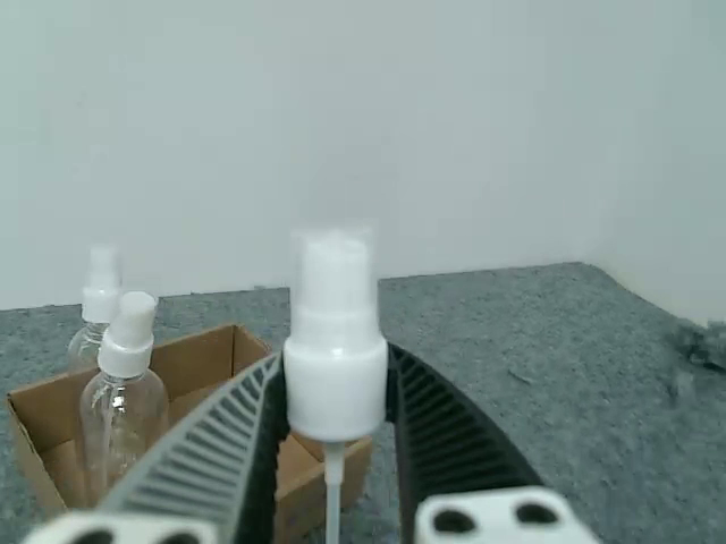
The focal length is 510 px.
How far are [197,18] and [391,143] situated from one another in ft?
0.744

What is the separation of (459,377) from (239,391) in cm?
38.5

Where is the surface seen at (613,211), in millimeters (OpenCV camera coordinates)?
(380, -96, 777)

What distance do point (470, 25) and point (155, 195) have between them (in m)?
0.360

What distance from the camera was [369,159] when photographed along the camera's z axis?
555 mm

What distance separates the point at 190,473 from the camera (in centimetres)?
8.4

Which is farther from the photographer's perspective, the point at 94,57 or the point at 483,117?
the point at 483,117

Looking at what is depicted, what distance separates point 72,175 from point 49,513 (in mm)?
272

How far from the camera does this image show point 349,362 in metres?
0.116

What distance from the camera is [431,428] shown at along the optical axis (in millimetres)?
98

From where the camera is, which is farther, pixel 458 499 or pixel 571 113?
pixel 571 113

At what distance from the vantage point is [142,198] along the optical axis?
468 millimetres

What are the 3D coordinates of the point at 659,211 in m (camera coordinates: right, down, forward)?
(0.412, -0.088, 0.711)

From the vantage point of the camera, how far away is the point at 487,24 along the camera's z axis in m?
0.541

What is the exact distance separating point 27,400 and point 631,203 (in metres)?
0.756

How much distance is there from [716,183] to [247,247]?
22.99 inches

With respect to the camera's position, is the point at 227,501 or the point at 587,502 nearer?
the point at 227,501

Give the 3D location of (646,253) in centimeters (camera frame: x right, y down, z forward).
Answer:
(40.6, -3.1, 73.4)

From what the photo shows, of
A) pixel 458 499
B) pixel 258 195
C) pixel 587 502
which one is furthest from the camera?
pixel 258 195

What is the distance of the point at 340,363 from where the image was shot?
11.6 cm

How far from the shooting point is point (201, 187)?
48.8 cm

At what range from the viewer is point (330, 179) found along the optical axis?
0.547 m

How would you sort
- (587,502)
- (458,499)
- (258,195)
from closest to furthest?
1. (458,499)
2. (587,502)
3. (258,195)
